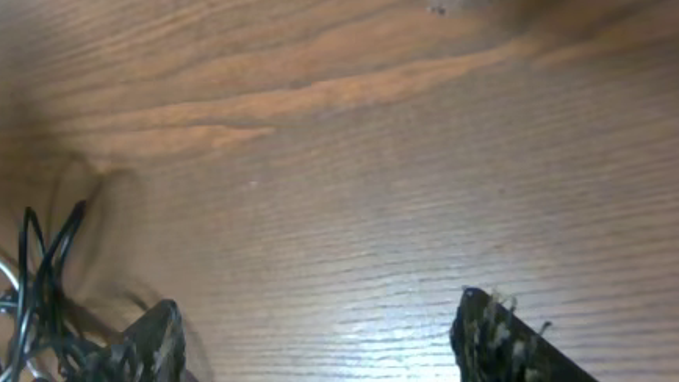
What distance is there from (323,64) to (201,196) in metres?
0.109

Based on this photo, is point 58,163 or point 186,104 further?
point 58,163

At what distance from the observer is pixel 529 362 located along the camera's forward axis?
2.91 inches

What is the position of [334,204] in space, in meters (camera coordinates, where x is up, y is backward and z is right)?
(-0.007, -0.276, -0.003)

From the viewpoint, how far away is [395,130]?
26.4 centimetres

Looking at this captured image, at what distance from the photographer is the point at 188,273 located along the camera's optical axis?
31.1 centimetres

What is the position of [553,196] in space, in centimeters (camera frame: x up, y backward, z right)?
(-0.2, -24.0, 9.8)

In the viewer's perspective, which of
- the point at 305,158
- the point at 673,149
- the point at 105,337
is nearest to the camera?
the point at 673,149

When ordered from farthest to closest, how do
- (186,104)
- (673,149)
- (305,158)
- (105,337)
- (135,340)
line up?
(105,337)
(186,104)
(305,158)
(673,149)
(135,340)

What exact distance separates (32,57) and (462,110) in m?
0.310

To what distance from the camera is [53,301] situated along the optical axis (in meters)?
0.349

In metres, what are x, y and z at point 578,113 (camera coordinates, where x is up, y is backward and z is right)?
(0.035, -0.235, 0.108)

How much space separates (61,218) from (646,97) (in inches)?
13.99

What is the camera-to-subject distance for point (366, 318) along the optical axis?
0.893 ft

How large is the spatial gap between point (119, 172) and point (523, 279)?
251 millimetres

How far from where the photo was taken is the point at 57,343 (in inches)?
13.69

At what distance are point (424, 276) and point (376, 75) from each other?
0.347 feet

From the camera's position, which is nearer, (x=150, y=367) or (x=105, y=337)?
(x=150, y=367)

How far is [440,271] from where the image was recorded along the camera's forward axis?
0.258 metres

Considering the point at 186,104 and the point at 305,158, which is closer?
the point at 305,158

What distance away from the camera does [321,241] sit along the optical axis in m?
0.280

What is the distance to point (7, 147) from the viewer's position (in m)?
0.364

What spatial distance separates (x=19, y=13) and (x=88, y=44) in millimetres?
78
